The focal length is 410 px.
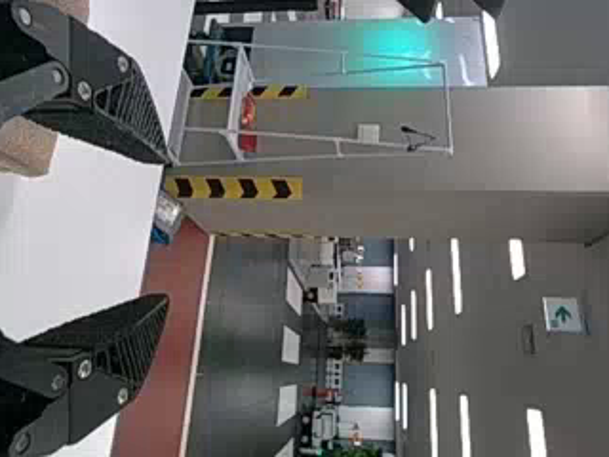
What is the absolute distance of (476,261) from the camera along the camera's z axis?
542.8 centimetres

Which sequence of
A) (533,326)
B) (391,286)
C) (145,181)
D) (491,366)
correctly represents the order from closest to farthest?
(145,181)
(533,326)
(491,366)
(391,286)

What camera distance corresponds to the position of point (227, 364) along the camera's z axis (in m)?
3.84

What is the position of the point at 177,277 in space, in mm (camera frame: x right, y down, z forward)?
(-827, 318, 2733)

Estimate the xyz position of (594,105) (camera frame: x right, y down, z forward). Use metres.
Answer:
(1.605, -0.679, 2.214)

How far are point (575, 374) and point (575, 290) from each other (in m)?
0.60

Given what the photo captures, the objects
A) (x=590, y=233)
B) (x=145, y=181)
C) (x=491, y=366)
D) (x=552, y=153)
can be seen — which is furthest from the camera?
(x=491, y=366)

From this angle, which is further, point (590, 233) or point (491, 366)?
point (491, 366)

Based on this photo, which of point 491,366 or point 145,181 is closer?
point 145,181

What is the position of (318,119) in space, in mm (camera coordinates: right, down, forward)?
(86, -643, 2422)

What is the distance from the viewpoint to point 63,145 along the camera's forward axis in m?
0.44

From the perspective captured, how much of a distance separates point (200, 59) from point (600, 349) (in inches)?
125.12

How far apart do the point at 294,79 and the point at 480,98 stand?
110.5 centimetres

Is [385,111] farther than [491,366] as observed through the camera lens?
No

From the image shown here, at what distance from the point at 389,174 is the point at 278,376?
4.83 meters

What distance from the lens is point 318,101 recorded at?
246.1 centimetres

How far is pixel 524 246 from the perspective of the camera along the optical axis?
3853 millimetres

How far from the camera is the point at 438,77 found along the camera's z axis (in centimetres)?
245.2

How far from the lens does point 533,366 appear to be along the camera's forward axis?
11.779 ft

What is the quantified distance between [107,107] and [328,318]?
14.52 metres

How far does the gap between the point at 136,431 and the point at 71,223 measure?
2261 mm

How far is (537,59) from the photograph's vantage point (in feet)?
11.89

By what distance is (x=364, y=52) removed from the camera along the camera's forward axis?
8.536 ft
